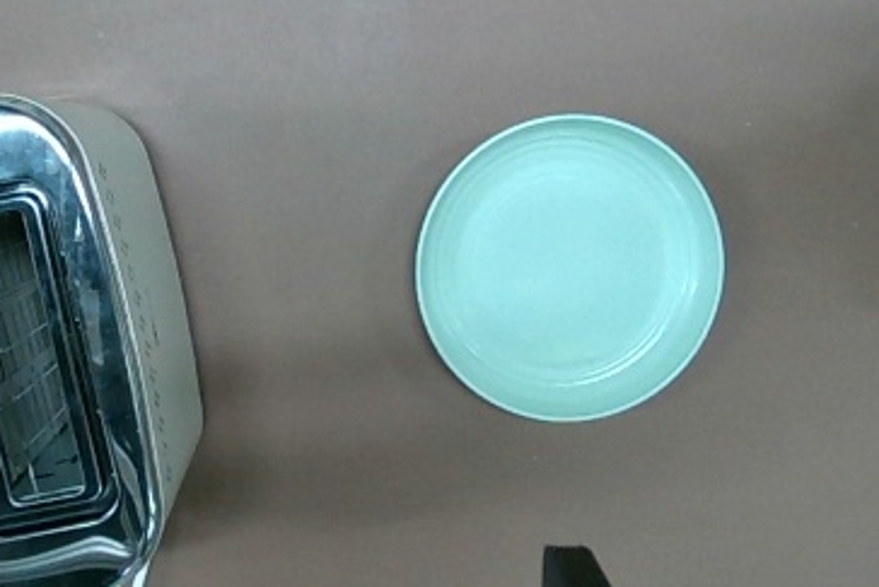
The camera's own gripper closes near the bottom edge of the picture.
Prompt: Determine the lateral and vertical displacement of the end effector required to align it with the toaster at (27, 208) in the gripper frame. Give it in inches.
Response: left by 5, then up by 2

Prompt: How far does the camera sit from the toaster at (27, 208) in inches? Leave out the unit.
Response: 17

